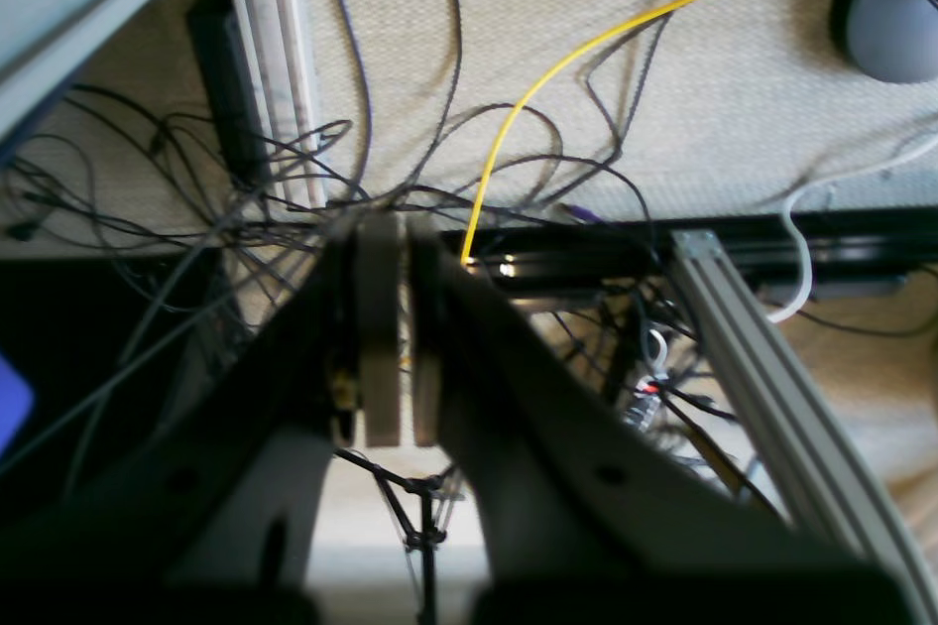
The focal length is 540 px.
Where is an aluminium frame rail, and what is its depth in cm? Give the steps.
Location: (763, 390)
Edge pixels: (764, 462), (832, 417)
Size in the image = sqrt((832 - 764)^2 + (462 - 417)^2) = 82 px
Real size ≈ 8.4 cm
Depth = focal length * real size / size in the image = 540 * 8.4 / 82 = 55.3 cm
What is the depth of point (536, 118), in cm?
64.0
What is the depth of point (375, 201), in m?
0.709
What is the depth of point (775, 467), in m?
0.585
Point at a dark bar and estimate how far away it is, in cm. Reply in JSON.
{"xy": [754, 241], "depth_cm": 73.0}
